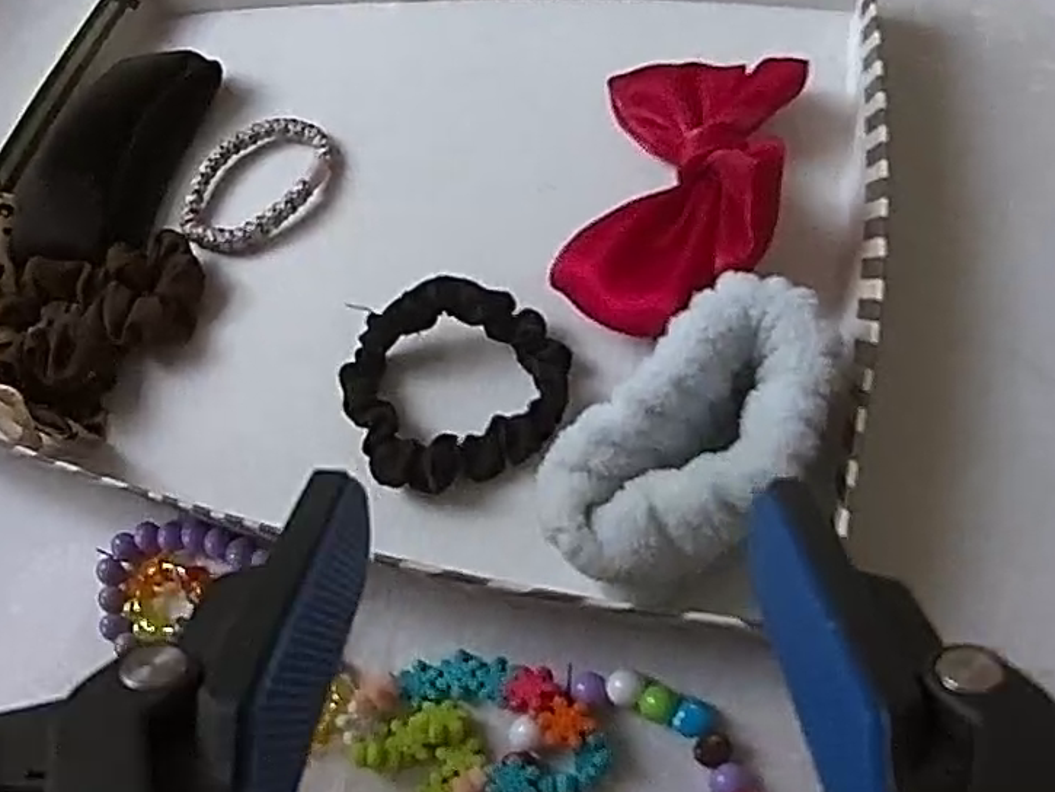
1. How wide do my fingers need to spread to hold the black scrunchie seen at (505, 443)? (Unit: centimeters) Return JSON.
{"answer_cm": 5.8}
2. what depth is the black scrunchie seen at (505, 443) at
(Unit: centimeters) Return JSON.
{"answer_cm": 23.5}
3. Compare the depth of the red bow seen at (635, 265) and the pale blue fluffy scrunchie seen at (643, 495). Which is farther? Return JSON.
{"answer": "red bow"}
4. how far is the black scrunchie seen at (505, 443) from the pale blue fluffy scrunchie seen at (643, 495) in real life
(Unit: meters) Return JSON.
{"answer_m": 0.058}
